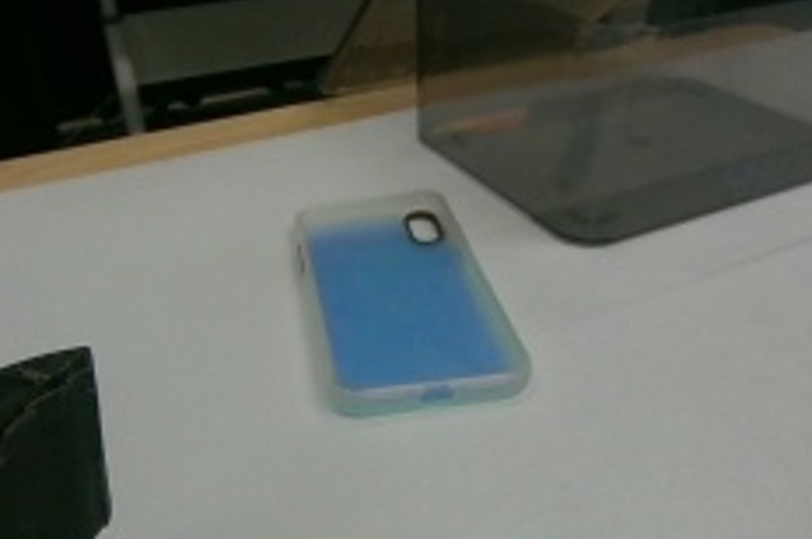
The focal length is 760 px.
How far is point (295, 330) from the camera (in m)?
0.31
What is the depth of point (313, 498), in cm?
23.8
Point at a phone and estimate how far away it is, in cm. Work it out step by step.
Pixel: (407, 306)
Endpoints: (316, 324), (487, 285)
Span in pixels = sqrt((487 - 316)^2 + (324 - 285)^2) = 175 px
Physical span ≈ 7.5 cm
Depth = focal length * physical span / span in pixels = 760 * 7.5 / 175 = 32.6 cm
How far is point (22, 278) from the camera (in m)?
0.34
